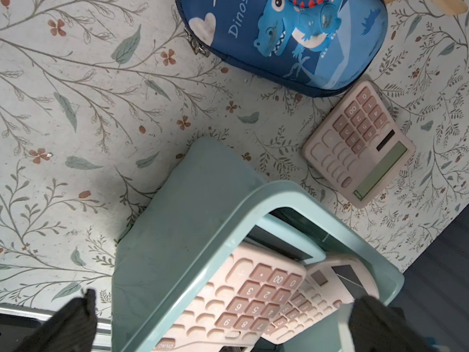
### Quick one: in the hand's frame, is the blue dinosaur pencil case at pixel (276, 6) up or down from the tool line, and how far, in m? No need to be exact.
The gripper should go 0.09 m up.

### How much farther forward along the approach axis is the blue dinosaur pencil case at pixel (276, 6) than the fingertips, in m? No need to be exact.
I'd say 0.19 m.

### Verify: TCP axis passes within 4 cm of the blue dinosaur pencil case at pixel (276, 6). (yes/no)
No.

